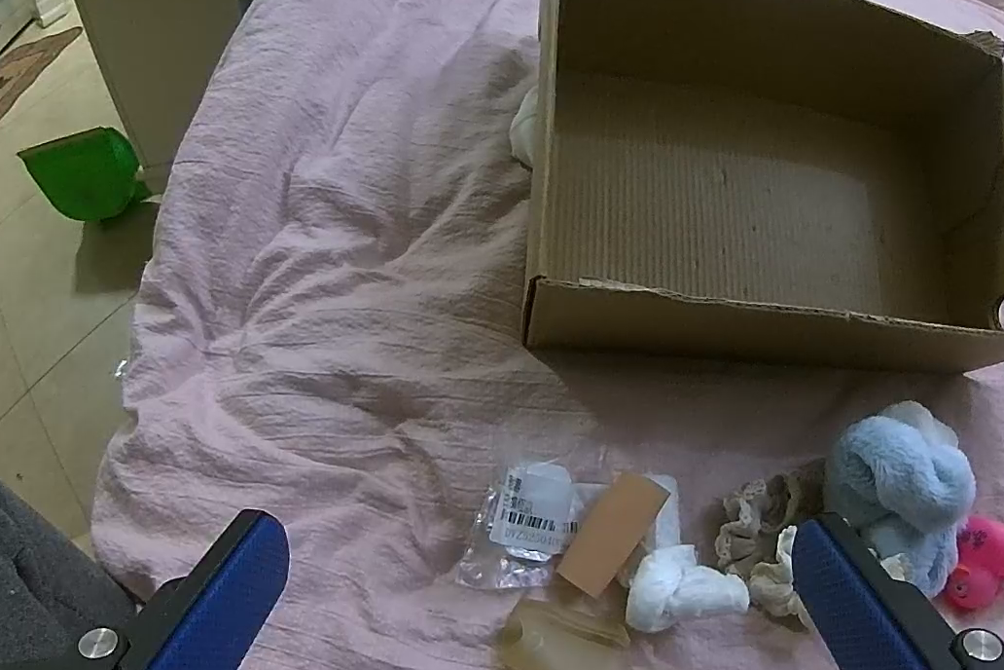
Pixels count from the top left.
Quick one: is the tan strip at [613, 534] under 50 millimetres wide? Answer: Yes.
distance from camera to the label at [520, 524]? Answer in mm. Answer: 223 millimetres.
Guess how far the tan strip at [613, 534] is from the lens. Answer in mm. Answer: 222 millimetres.
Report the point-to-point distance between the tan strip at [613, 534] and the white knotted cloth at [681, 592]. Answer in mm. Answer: 36 millimetres.
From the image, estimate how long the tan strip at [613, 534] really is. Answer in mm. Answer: 52 millimetres.
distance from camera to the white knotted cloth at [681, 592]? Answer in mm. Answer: 201 millimetres.
